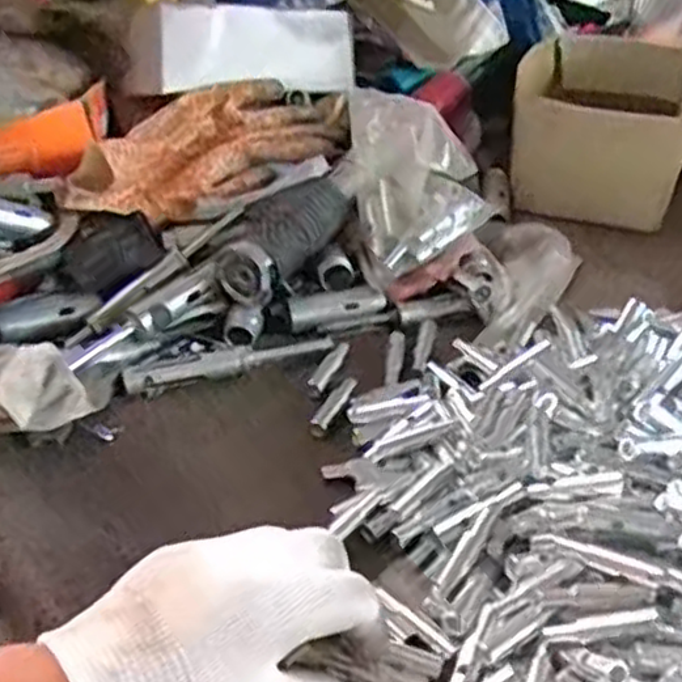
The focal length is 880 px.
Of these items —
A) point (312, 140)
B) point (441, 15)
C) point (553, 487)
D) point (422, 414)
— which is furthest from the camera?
point (441, 15)

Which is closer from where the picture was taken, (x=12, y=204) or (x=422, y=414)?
(x=422, y=414)

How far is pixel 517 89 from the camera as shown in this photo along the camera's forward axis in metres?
0.747

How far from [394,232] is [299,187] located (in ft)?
0.246

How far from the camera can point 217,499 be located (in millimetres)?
504

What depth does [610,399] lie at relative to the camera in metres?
0.470

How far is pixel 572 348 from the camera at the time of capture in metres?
0.554

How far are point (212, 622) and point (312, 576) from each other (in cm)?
4.6

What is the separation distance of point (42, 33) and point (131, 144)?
0.175m

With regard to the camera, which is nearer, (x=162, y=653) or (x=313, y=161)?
(x=162, y=653)

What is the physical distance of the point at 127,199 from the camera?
636 millimetres

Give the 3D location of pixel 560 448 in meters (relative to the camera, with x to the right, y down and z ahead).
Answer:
(0.117, 0.057, 0.468)

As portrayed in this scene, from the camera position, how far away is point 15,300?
24.59 inches

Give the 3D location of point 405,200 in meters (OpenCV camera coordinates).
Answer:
(0.047, -0.102, 0.648)

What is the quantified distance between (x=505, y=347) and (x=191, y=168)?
26.7cm

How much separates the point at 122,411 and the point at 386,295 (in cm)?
20.2

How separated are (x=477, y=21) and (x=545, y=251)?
211mm

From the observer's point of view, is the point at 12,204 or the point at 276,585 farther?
the point at 12,204

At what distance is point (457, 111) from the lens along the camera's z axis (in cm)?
75.9

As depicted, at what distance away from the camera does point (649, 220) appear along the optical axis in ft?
2.412

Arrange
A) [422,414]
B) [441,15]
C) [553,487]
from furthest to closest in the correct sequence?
[441,15] → [422,414] → [553,487]

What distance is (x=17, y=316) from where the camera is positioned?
0.604m

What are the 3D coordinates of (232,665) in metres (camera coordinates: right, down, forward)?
(-0.041, 0.124, 0.332)
